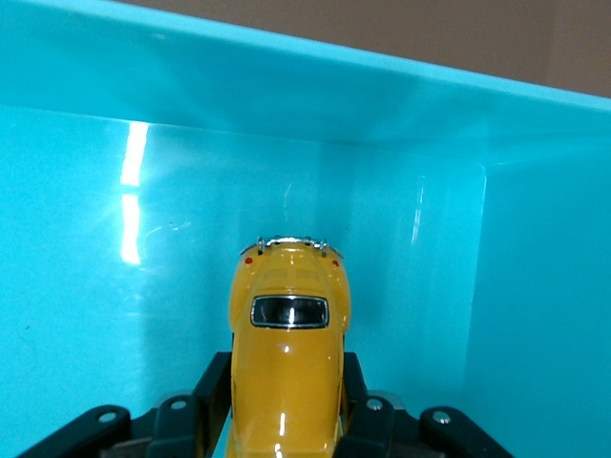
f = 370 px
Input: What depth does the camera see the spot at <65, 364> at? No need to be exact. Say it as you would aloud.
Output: one hundred eighty-seven millimetres
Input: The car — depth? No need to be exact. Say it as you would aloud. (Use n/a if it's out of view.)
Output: one hundred twenty-three millimetres
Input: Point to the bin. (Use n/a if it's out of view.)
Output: <287, 86>
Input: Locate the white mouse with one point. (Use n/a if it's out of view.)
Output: n/a
